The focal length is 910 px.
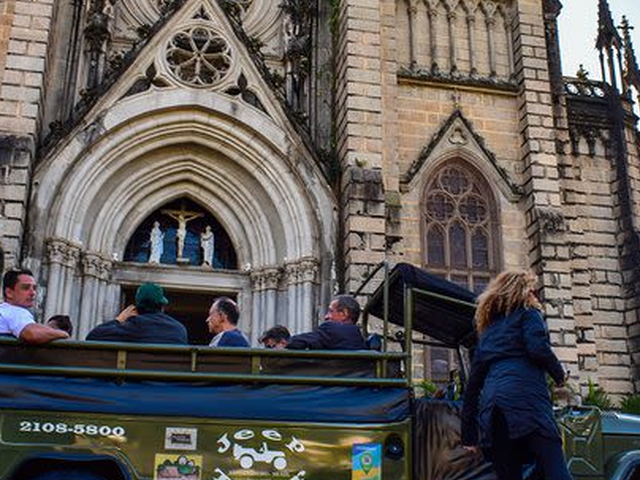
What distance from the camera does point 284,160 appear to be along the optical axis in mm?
16381

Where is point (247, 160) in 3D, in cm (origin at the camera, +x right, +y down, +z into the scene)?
(-130, -144, 1649)

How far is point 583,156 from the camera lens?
63.2 ft

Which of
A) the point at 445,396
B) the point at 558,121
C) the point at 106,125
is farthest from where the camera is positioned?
the point at 558,121

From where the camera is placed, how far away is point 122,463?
604cm

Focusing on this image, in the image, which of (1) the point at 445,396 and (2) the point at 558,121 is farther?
(2) the point at 558,121

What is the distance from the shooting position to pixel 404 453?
6330 mm

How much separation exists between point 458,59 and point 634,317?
634cm

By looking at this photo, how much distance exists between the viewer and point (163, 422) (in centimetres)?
616

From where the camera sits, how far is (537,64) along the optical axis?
18466mm

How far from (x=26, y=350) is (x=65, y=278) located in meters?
9.00

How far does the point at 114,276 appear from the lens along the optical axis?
52.6ft

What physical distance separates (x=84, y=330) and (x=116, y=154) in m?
3.07

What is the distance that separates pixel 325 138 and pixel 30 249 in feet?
19.2

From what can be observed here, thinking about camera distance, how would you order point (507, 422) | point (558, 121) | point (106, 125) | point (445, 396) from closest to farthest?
point (507, 422)
point (445, 396)
point (106, 125)
point (558, 121)

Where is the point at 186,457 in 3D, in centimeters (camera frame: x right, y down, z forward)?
(-88, 143, 612)

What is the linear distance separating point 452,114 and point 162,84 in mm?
5723

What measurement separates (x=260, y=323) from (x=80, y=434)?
1003cm

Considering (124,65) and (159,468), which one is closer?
(159,468)

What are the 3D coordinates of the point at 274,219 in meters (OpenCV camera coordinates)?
(-0.81, -0.38, 16.48)

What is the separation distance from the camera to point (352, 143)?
16146 millimetres

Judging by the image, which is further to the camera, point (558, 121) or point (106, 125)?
point (558, 121)

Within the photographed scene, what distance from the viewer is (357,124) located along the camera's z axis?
1630 centimetres
